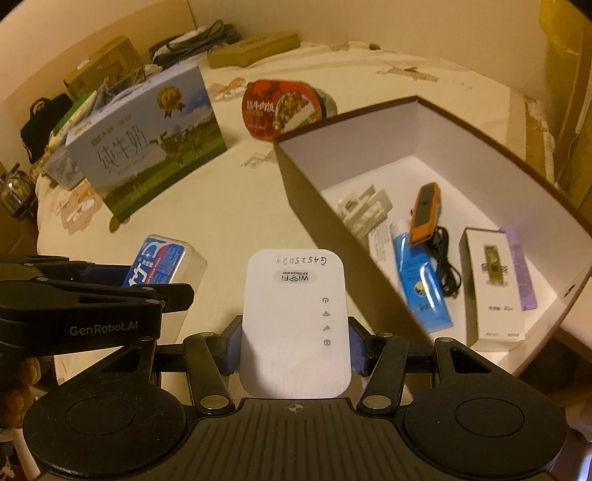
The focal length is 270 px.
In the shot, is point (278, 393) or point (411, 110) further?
point (411, 110)

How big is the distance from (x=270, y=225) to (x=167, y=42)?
1.709 m

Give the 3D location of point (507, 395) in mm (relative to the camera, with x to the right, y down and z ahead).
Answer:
(55, 36, 49)

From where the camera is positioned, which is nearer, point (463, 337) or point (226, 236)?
point (463, 337)

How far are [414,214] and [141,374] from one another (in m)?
0.329

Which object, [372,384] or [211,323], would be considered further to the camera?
[211,323]

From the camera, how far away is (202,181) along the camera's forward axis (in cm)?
49.9

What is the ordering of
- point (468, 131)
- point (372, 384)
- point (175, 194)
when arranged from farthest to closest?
point (175, 194) → point (468, 131) → point (372, 384)

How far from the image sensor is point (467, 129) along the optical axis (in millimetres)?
292

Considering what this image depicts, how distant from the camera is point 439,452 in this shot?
0.038 m

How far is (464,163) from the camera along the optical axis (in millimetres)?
332

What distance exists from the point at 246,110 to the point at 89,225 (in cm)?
44.1

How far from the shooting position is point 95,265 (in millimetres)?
168

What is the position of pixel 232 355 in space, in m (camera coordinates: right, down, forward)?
(-0.025, 0.040, 0.106)

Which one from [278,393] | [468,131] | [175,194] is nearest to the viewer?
[278,393]

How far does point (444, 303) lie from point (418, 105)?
30.3 centimetres

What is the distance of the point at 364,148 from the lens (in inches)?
15.35

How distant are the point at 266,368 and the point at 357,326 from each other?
4.6 cm

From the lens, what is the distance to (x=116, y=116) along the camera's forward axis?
0.357 metres

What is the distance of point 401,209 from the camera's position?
0.374 m

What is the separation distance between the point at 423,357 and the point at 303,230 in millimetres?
309

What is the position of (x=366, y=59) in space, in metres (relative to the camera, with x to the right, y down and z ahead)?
(0.261, -0.714, 0.795)

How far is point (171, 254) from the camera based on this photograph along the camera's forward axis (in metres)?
0.187
